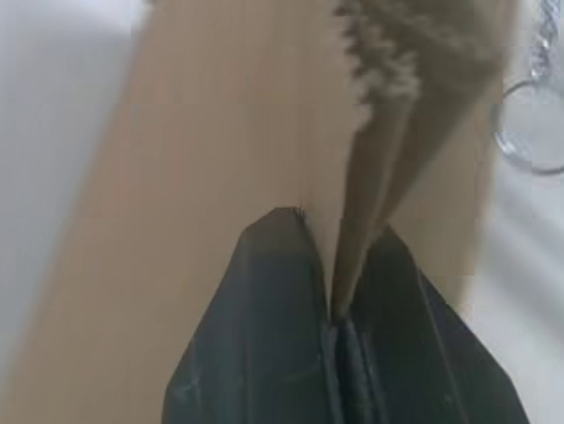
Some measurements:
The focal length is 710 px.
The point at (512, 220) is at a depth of 0.262 m.
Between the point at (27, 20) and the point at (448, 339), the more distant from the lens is the point at (27, 20).
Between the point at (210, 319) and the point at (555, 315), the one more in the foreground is the point at (210, 319).
